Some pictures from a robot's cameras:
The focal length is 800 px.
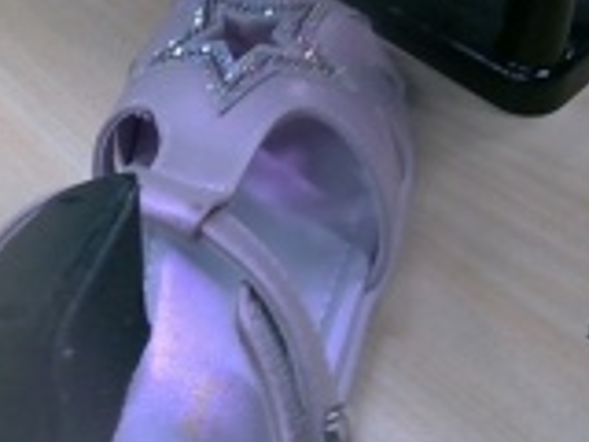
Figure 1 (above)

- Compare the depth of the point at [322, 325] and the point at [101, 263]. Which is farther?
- The point at [322, 325].
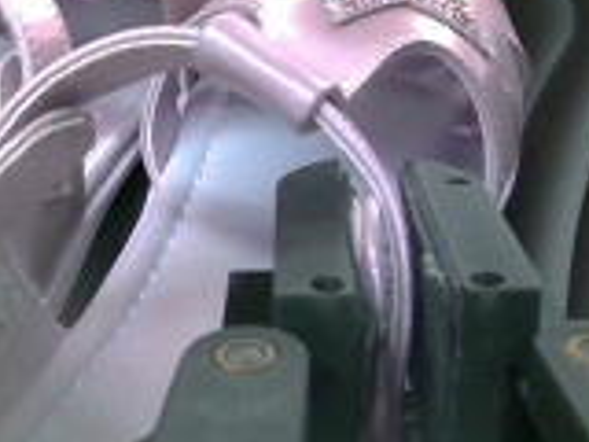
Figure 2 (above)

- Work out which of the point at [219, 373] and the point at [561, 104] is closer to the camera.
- The point at [219, 373].
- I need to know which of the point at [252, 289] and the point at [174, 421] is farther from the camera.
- The point at [252, 289].
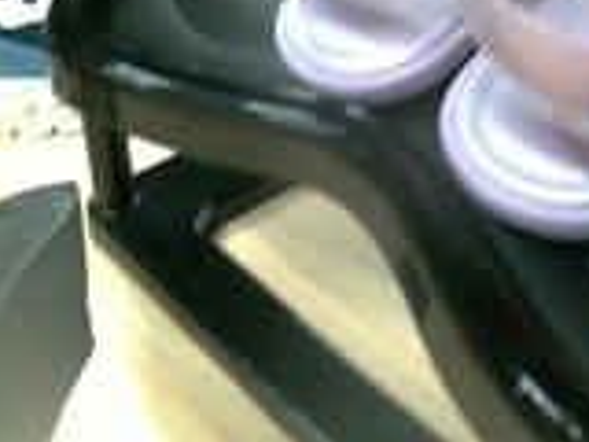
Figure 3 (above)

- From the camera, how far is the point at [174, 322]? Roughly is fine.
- 29cm.
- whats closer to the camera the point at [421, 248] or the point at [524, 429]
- The point at [524, 429].
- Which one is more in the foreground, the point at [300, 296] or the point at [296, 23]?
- The point at [296, 23].
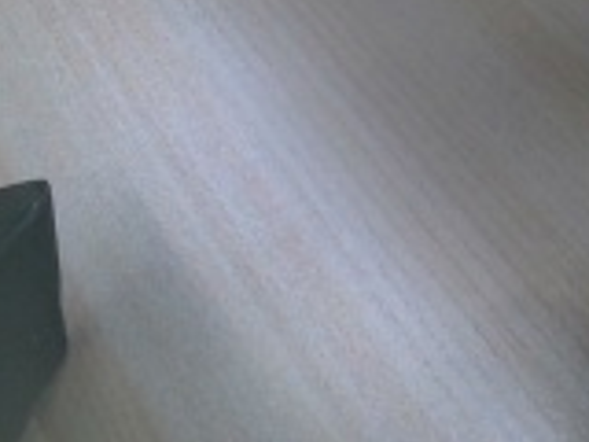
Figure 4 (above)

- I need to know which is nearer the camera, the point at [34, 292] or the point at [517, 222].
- The point at [34, 292].
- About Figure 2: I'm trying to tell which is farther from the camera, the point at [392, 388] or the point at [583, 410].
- The point at [392, 388].
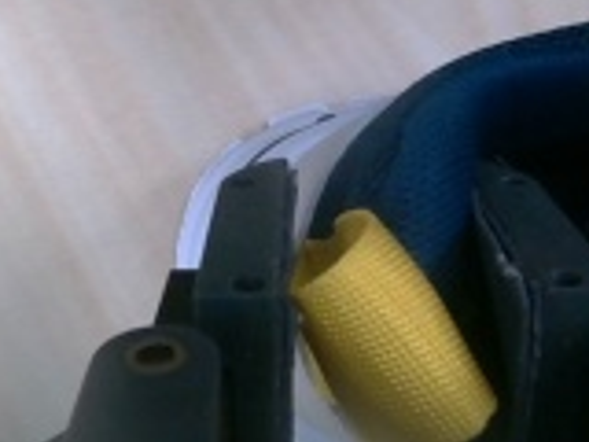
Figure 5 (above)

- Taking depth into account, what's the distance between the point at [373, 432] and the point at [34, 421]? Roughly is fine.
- 11cm.
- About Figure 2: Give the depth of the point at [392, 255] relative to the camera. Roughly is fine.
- 9cm.
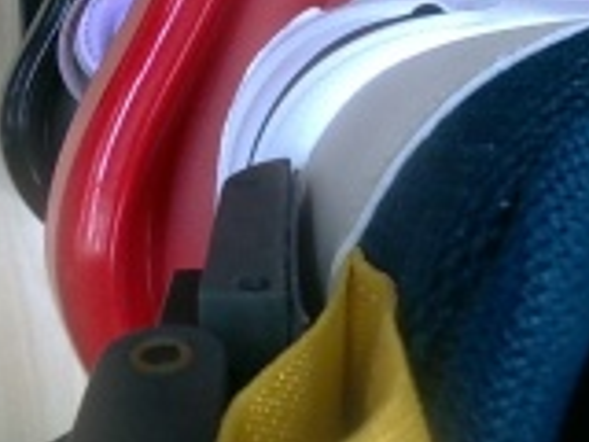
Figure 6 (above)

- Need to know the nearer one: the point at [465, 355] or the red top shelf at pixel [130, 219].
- The point at [465, 355].
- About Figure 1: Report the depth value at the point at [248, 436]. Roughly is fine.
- 15cm.
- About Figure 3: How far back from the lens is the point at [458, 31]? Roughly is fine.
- 19cm.
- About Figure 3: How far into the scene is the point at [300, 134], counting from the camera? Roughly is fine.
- 19cm.
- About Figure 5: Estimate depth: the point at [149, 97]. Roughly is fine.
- 19cm.
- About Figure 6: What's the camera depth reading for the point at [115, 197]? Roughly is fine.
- 17cm.
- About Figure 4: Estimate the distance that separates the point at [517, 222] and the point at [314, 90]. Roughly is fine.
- 4cm.
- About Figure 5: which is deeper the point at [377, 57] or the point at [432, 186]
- The point at [377, 57].
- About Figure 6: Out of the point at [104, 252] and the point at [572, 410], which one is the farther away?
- The point at [104, 252].
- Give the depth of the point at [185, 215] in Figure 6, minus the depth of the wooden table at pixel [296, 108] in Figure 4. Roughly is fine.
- 5cm.
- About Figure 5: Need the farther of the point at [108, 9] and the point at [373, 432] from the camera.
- The point at [108, 9].
